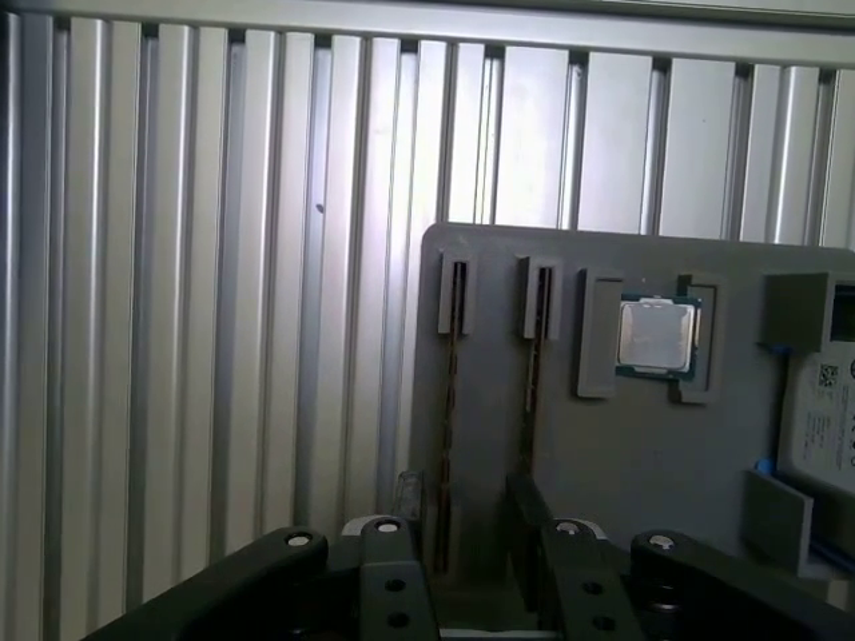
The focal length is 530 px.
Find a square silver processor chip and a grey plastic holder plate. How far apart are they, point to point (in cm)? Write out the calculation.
Square silver processor chip: pixel (657, 339), depth ≈ 23.5 cm
Grey plastic holder plate: pixel (648, 454), depth ≈ 24.5 cm
Gap in the image plane ≈ 5.4 cm
Depth gap = 24.5 - 23.5 = 1.0 cm
Distance = √(gap in the image plane² + depth gap²) = √(5.4² + 1.0²) = 5.5 cm
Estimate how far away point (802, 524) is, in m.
0.21
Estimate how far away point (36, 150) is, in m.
0.24
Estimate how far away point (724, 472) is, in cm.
24.6
